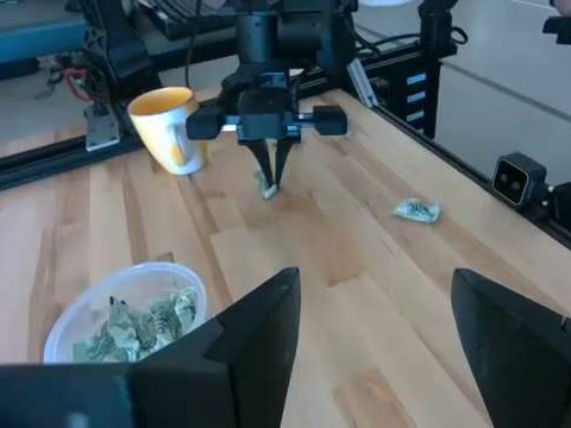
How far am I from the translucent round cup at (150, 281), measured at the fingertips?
25.4 centimeters
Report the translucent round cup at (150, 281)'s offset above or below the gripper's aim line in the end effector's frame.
9.5 centimeters down
